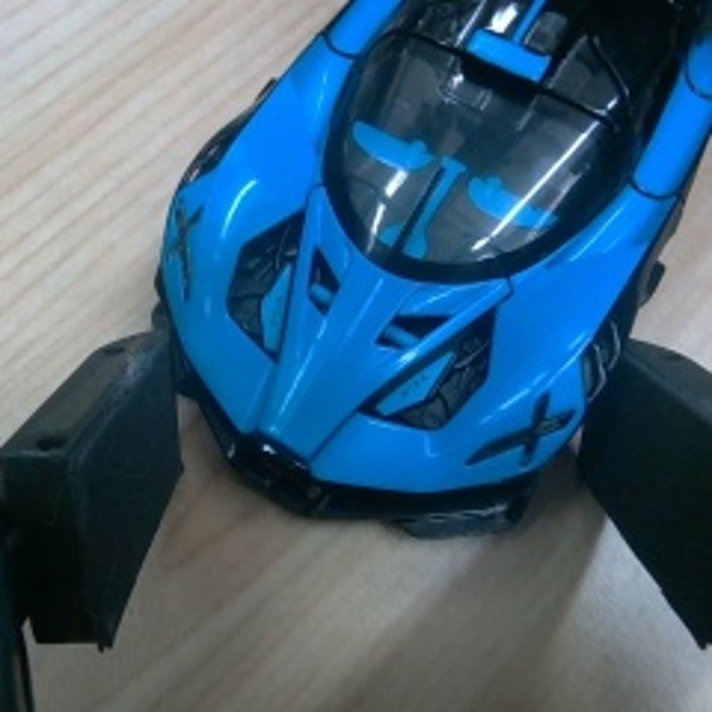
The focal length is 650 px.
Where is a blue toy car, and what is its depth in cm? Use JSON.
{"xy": [422, 223], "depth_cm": 8.3}
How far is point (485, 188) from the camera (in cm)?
8.4
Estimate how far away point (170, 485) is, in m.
0.10
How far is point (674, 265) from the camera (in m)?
0.12
